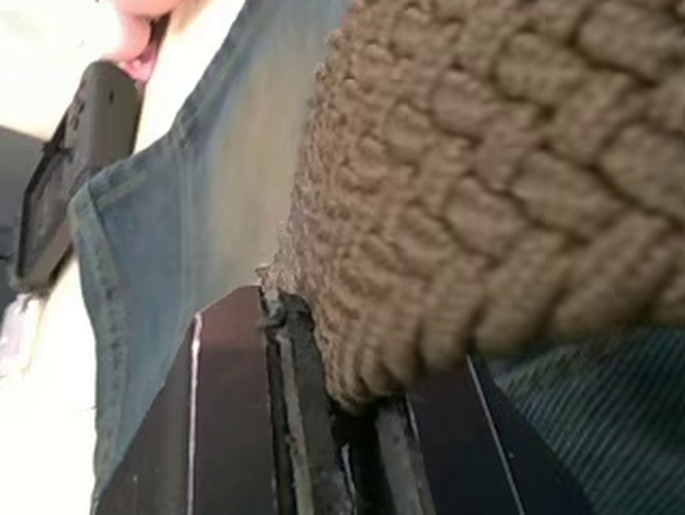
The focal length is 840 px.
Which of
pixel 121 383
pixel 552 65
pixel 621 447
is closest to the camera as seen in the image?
pixel 552 65

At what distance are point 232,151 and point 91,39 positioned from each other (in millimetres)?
265

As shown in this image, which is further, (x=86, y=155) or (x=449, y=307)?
(x=86, y=155)

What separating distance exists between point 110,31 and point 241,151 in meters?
0.257

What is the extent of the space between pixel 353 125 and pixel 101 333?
15.84 inches

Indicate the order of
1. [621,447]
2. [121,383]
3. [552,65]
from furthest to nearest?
[121,383] > [621,447] > [552,65]

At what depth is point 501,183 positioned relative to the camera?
58mm

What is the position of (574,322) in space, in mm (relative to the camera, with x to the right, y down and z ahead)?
(15, 4, 57)

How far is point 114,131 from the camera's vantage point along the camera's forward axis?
1.859ft

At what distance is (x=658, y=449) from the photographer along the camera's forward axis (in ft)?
0.409

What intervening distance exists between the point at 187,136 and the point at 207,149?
19 millimetres

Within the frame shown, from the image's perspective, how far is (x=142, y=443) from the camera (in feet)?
0.216

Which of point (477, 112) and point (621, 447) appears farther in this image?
point (621, 447)

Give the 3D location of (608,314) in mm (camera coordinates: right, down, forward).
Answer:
(17, 4, 57)

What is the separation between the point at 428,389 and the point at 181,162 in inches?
14.80

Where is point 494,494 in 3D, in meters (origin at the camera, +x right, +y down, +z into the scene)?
(0.011, 0.017, 0.062)

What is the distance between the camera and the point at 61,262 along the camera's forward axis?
67.8 cm

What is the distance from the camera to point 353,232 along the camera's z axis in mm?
68

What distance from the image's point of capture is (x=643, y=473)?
12.7 cm

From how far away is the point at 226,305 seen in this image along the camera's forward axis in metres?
0.078

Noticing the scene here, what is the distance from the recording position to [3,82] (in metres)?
0.652

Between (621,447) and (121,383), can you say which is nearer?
(621,447)

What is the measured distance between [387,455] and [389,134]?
25 mm
